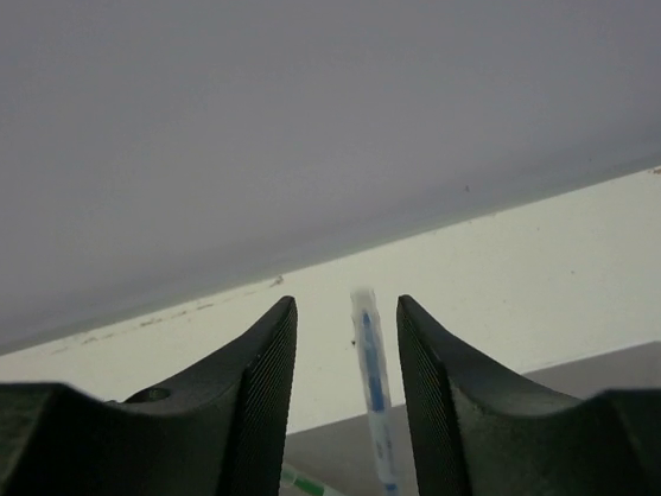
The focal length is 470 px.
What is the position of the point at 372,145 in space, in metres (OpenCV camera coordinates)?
(0.040, -0.098, 0.445)

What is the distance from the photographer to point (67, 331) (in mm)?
574

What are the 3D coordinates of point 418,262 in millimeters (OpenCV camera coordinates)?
(85, 14, 451)

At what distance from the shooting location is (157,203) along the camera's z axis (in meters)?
0.478

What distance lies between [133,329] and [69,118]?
234mm

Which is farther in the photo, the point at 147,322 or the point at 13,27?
the point at 147,322

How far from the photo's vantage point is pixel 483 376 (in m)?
0.084

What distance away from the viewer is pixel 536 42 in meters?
0.386

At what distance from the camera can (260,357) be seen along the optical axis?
3.81 inches

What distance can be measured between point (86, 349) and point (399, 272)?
36.0cm

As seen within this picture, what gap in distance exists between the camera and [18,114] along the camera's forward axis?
407 millimetres

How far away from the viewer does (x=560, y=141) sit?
0.453m

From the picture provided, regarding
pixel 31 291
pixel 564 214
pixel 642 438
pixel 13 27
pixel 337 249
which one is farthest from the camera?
pixel 31 291

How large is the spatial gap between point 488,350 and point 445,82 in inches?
9.14

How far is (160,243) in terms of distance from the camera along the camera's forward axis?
1.690ft

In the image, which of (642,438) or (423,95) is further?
(423,95)

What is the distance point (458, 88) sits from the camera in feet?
1.346

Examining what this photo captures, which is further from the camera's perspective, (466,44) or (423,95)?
(423,95)

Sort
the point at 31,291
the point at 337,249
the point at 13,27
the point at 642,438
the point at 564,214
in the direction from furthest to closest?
the point at 31,291 → the point at 337,249 → the point at 564,214 → the point at 13,27 → the point at 642,438

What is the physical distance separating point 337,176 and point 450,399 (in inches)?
15.84

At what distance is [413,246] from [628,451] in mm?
440

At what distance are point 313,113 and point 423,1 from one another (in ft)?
0.422

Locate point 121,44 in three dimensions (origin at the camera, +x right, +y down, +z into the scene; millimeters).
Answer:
(-165, -161, 372)
